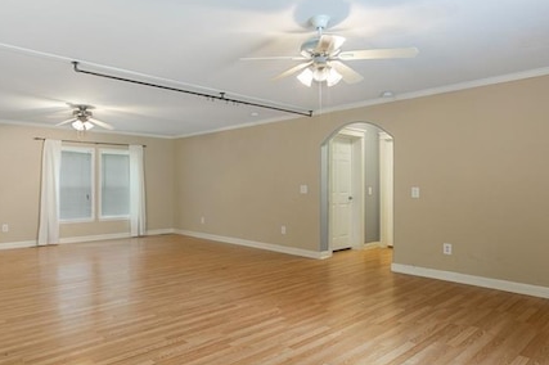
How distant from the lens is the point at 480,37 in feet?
11.3

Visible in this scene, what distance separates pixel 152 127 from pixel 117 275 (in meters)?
3.91

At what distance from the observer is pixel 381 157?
804 cm

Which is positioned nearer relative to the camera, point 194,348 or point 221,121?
point 194,348

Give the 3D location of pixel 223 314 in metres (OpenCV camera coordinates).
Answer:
(-0.50, 1.27, 3.50)

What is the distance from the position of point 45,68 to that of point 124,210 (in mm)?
5167

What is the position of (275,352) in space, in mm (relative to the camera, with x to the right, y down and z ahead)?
(5, 1258, 2704)

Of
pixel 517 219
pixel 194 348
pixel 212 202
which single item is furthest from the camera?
pixel 212 202

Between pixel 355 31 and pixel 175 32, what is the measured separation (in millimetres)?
1442

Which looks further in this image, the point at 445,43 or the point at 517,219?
the point at 517,219

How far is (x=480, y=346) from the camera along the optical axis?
296 cm

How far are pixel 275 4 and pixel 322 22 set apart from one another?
429 mm

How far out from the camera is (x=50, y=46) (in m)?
3.28

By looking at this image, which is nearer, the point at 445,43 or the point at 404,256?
the point at 445,43

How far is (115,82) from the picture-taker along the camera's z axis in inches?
176

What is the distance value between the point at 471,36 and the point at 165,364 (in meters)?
3.54

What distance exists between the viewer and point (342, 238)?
731 centimetres

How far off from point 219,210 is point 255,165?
1.46m

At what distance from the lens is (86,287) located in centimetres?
428

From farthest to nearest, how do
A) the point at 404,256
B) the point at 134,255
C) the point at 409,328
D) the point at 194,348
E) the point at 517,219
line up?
the point at 134,255, the point at 404,256, the point at 517,219, the point at 409,328, the point at 194,348

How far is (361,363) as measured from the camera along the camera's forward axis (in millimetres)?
2587

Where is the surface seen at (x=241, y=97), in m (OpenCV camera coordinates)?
(-0.49, -1.19, 5.35)

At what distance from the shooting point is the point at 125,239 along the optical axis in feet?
26.6
